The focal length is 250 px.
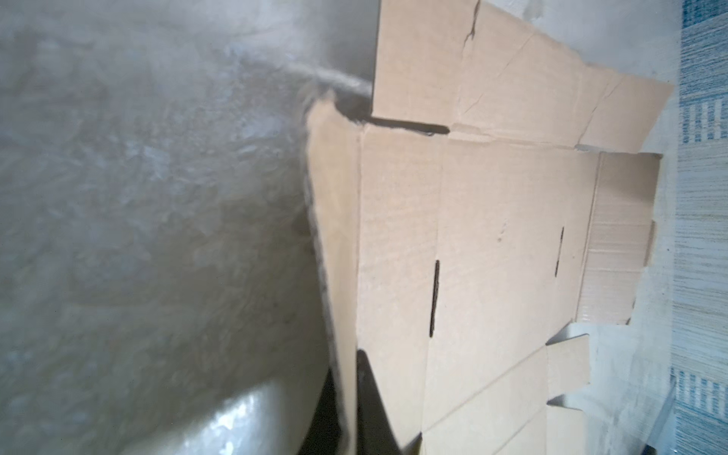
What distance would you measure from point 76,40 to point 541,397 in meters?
0.327

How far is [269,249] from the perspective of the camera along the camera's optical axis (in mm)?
99

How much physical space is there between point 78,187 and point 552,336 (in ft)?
1.029

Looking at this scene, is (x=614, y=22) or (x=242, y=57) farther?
(x=614, y=22)

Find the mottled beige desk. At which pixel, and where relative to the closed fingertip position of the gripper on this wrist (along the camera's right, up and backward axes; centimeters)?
(137, 197), offset (-6.5, 5.7, 1.5)

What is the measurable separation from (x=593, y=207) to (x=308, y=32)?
263mm

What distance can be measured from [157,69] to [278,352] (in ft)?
0.333

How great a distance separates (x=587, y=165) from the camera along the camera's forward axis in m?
0.202

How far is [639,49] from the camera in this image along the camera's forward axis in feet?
1.064

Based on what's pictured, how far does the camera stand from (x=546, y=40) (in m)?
0.126

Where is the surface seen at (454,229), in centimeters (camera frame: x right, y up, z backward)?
(5.2, -0.5, -12.7)

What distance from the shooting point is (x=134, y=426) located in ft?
0.263

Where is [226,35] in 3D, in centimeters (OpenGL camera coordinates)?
(-4.3, 6.0, -8.9)

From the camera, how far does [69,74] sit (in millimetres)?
70

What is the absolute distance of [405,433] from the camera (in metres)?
0.132

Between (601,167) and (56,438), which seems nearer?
(56,438)

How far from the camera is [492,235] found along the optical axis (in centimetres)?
14.6

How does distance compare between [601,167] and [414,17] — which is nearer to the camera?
[414,17]
